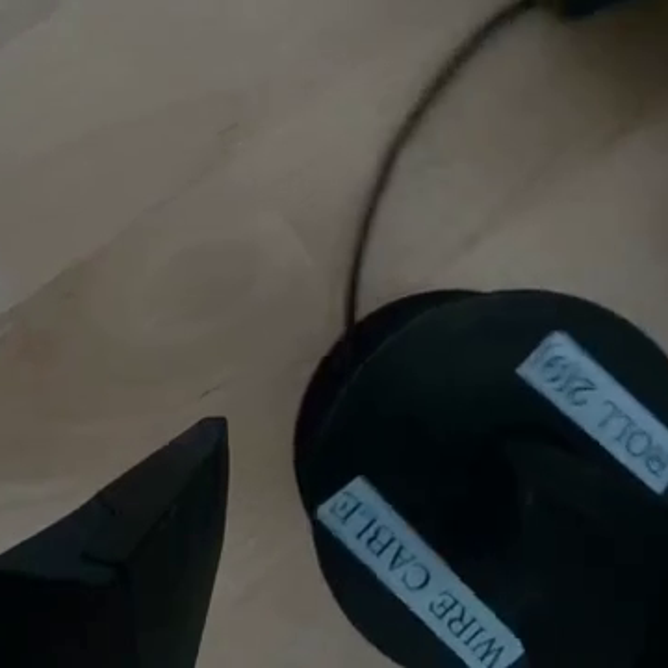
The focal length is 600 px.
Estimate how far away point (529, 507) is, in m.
0.081
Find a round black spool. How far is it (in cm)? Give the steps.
Position in the image: (418, 409)
Opposite edges: (501, 292), (501, 618)
Size in pixels = 618 − 292 = 326 px
Real size ≈ 5.0 cm
Distance = focal length × real size ÷ size in pixels = 600 × 5.0 ÷ 326 = 9.2 cm
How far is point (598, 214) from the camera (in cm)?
12.9
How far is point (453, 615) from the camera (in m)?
0.093
